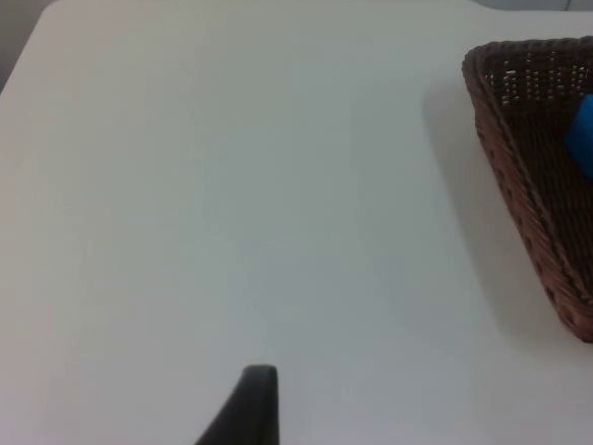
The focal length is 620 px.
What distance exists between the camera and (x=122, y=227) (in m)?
0.513

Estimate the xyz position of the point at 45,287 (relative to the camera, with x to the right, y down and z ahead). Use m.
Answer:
(-0.190, 0.049, 0.475)

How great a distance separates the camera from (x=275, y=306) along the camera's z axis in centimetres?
46.4

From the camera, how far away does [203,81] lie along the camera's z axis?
63.8 centimetres

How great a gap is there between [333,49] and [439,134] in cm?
16.7

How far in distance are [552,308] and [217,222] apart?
10.52 inches

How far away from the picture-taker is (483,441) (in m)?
0.398

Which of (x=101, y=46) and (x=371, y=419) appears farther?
(x=101, y=46)

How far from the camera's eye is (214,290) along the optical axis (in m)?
0.473

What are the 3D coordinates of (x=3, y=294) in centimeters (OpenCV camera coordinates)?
(-21.9, 5.4, 47.1)

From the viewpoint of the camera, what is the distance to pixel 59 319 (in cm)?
45.7

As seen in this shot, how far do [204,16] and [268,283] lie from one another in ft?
1.235

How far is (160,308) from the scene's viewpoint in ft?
1.517

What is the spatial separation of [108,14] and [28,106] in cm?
16.9

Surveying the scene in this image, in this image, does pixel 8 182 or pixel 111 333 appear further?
pixel 8 182

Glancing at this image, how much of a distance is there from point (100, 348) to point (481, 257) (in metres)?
0.295

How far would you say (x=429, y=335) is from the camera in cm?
44.8

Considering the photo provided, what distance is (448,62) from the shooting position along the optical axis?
659 millimetres

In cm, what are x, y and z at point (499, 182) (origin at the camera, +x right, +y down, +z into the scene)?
(16.7, -3.3, 51.6)

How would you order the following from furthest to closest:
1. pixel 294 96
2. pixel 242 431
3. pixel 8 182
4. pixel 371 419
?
pixel 294 96 > pixel 8 182 > pixel 371 419 > pixel 242 431

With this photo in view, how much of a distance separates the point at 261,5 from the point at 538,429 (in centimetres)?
54.2

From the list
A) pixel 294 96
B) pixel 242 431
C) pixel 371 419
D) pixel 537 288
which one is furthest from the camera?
pixel 294 96

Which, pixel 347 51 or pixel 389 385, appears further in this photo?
pixel 347 51
